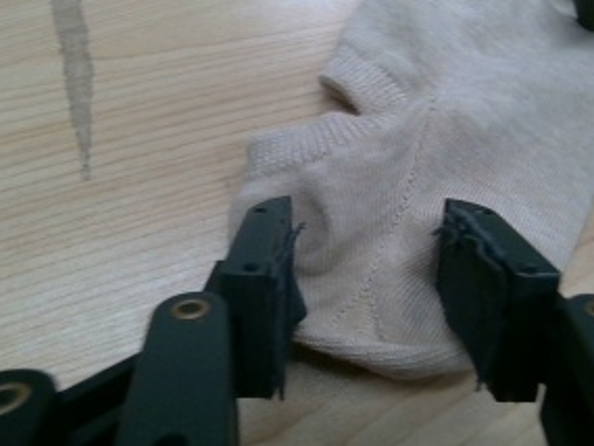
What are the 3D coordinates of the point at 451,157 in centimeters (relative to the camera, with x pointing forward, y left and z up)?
(10.1, -3.5, 1.5)

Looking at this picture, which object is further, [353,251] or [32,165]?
[32,165]

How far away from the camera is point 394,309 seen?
90 mm

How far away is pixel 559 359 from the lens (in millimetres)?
65

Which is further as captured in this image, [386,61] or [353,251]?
[386,61]

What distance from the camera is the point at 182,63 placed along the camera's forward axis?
0.14 meters

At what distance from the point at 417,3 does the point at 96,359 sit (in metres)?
0.12

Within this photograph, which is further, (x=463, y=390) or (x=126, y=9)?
(x=126, y=9)

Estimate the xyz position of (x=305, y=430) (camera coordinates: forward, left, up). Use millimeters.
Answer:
(97, -2, -45)

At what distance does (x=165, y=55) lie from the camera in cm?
13.9

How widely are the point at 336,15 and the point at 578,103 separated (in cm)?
7.6

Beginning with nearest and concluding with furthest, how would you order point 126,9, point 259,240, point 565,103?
1. point 259,240
2. point 565,103
3. point 126,9

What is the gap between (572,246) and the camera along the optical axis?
10.2cm

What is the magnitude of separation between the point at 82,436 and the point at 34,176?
8.6cm

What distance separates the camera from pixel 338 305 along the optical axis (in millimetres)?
92

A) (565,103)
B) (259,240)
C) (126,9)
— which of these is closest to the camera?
(259,240)

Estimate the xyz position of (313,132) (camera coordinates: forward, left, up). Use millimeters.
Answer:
(105, -4, 21)

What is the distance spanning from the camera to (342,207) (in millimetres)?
96

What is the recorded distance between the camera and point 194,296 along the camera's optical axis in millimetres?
71

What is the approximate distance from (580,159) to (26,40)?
0.16 m

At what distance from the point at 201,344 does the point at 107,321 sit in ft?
0.18

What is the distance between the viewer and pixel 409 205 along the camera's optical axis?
0.323ft
